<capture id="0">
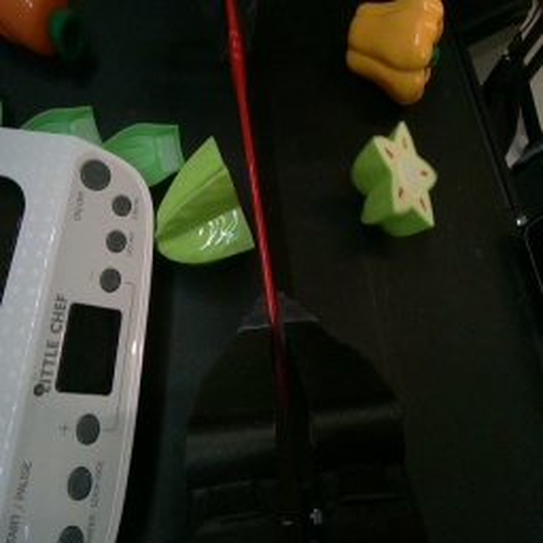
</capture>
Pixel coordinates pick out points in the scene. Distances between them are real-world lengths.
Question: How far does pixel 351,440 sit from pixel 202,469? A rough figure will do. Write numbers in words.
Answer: three centimetres

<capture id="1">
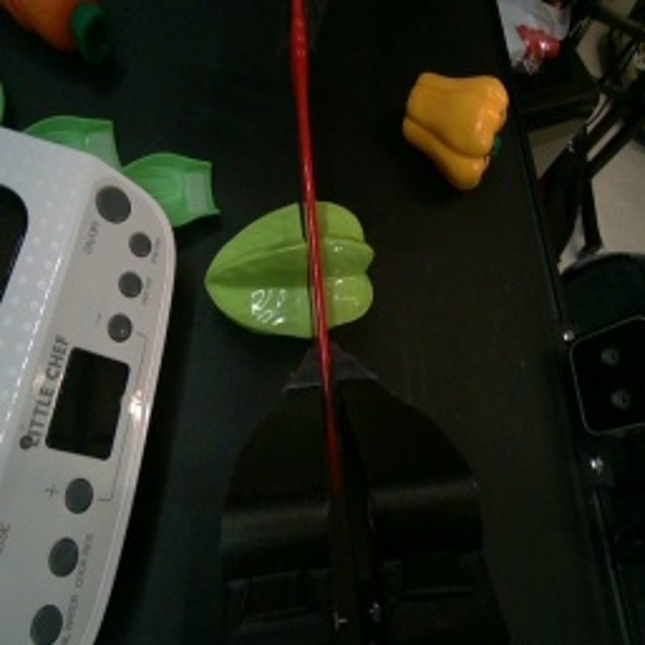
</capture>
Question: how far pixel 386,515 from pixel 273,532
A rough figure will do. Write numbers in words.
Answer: two centimetres

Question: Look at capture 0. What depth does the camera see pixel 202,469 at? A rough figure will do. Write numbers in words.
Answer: seven centimetres

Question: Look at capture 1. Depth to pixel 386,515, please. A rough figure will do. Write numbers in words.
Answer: seven centimetres

